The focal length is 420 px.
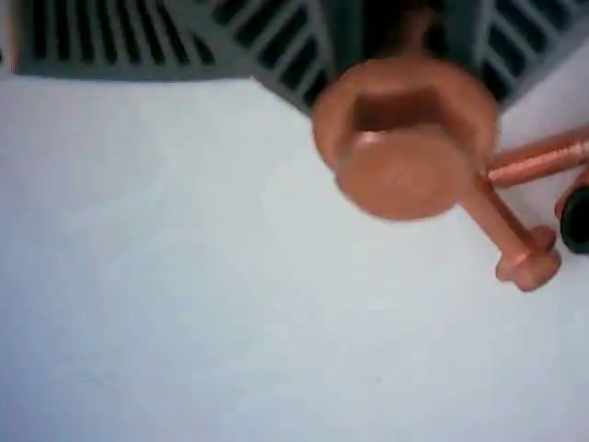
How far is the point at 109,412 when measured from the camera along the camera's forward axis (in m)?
0.18

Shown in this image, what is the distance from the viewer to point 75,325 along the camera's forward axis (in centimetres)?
20.0

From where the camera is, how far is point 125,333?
0.664 feet

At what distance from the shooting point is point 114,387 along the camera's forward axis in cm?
19.1

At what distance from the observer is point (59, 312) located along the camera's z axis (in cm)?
20.1

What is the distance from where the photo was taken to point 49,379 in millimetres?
186

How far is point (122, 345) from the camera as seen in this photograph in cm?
20.0

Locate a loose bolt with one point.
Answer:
[515, 243]

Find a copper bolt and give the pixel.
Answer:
[405, 152]
